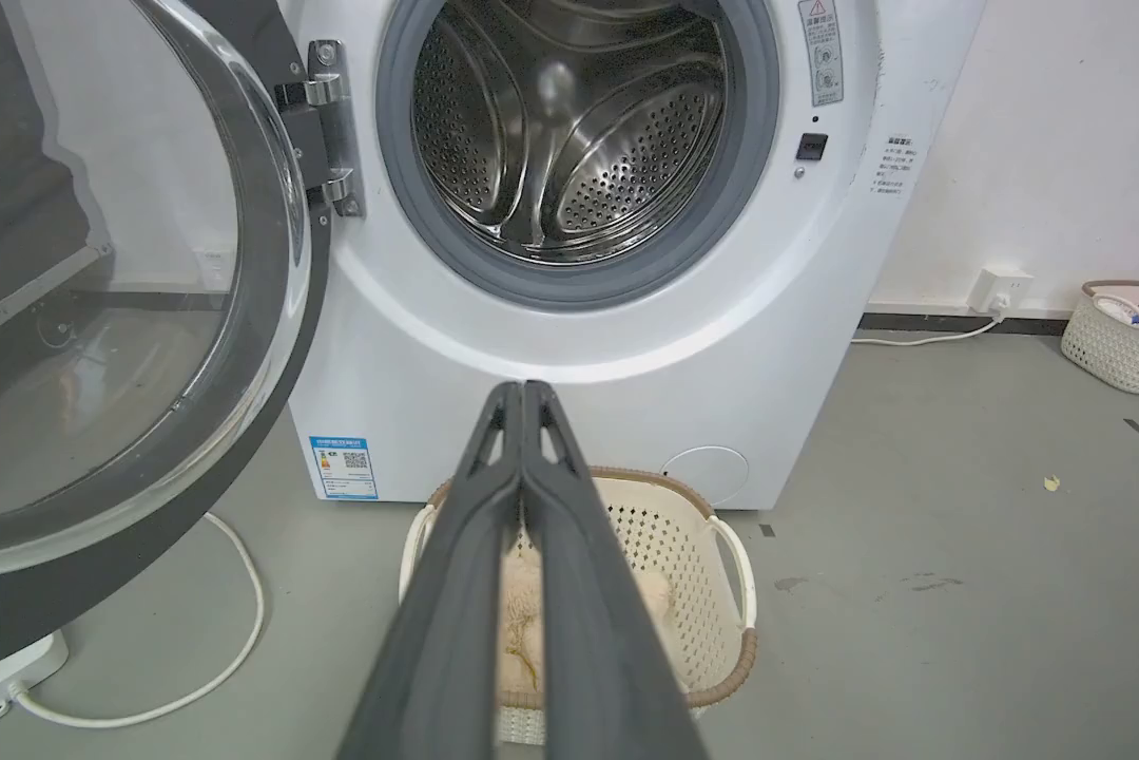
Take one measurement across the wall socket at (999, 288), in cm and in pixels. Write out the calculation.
Physical size ≈ 10.2 cm
Edge pixels: (988, 312), (1010, 267)
Size in pixels = sqrt((1010 - 988)^2 + (312 - 267)^2) = 50 px
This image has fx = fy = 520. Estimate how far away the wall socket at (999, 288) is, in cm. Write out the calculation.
Depth = focal length * physical size / size in pixels = 520 * 10.2 / 50 = 106.1 cm
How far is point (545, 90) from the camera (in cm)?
75.0
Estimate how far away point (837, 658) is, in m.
0.56
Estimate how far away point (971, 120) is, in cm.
90.2
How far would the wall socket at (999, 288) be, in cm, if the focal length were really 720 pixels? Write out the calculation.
Depth = focal length * physical size / size in pixels = 720 * 10.2 / 50 = 146.9 cm
